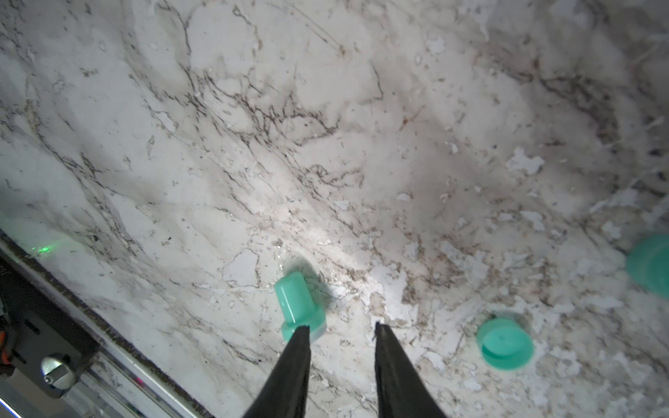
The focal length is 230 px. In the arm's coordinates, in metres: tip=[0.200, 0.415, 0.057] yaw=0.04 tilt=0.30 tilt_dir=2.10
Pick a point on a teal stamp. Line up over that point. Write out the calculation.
Teal stamp: at (298, 308)
Going straight down, the gripper lands at: (349, 280)
Error right in the image ≈ -0.026 m
Error up in the image ≈ -0.009 m
Image right, in the arm's axes = (cos(yaw), sin(yaw)) = (cos(0.04), sin(0.04)) = (0.999, 0.040)
Image up, in the arm's axes = (-sin(yaw), cos(yaw)) = (-0.040, 0.999)
Move = error right * image right + error up * image up = -0.026 * (0.999, 0.040) + (-0.009) * (-0.040, 0.999) = (-0.026, -0.010) m
New position = tip + move = (0.200, 0.415) + (-0.026, -0.010) = (0.174, 0.405) m
Length of the move = sqrt((-0.026)^2 + (-0.010)^2) = 0.028 m
Lined up already (within 0.02 m)? 0.028 >= 0.02, so no
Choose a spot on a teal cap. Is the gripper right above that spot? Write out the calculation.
Teal cap: at (504, 343)
Going straight down, the gripper lands at: (349, 280)
Error right in the image ≈ 0.088 m
Error up in the image ≈ -0.027 m
Image right, in the arm's axes = (cos(yaw), sin(yaw)) = (cos(0.04), sin(0.04)) = (0.999, 0.040)
Image up, in the arm's axes = (-sin(yaw), cos(yaw)) = (-0.040, 0.999)
Move = error right * image right + error up * image up = 0.088 * (0.999, 0.040) + (-0.027) * (-0.040, 0.999) = (0.089, -0.023) m
New position = tip + move = (0.200, 0.415) + (0.089, -0.023) = (0.289, 0.392) m
Length of the move = sqrt(0.089^2 + (-0.023)^2) = 0.092 m
Lined up (within 0.02 m)? 0.092 >= 0.02, so no
